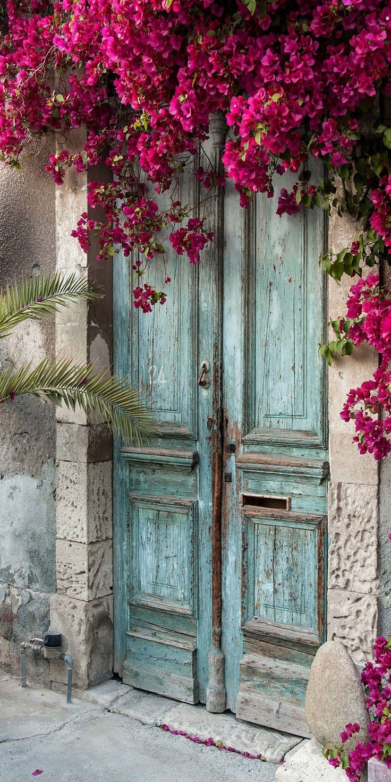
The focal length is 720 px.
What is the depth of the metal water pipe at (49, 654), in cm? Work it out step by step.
Edges: (22, 642), (69, 703)
True size ≈ 39.2 cm
Size in the image = sqrt((69 - 22)^2 + (703 - 642)^2) = 77 px
Distance = focal length * true size / size in the image = 720 * 39.2 / 77 = 366.5 cm
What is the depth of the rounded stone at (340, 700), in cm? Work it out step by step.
Edges: (322, 645), (339, 745)
True size ≈ 34.7 cm
Size in the image = sqrt((339 - 322)^2 + (745 - 645)^2) = 101 px
Distance = focal length * true size / size in the image = 720 * 34.7 / 101 = 247.4 cm
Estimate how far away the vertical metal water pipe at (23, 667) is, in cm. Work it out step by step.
Edges: (22, 642), (23, 686)
True size ≈ 23.2 cm
Size in the image = sqrt((23 - 22)^2 + (686 - 642)^2) = 44 px
Distance = focal length * true size / size in the image = 720 * 23.2 / 44 = 379.6 cm
